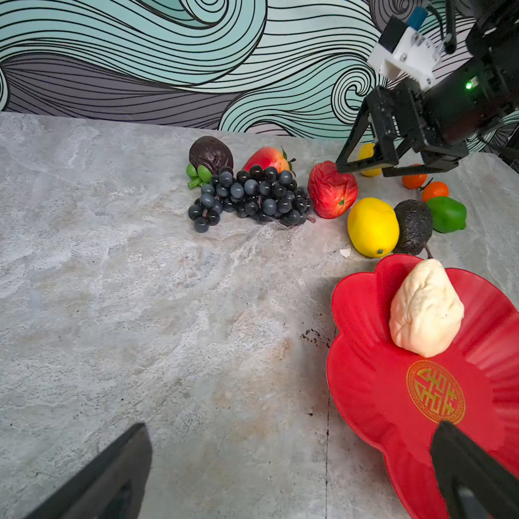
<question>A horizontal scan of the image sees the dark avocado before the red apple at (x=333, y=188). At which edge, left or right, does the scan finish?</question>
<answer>Left</answer>
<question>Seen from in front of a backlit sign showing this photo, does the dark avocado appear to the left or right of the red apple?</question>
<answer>Right</answer>
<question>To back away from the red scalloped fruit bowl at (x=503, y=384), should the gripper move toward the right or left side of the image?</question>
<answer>Left</answer>
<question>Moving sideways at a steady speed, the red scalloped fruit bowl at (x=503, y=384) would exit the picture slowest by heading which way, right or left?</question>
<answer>Left</answer>
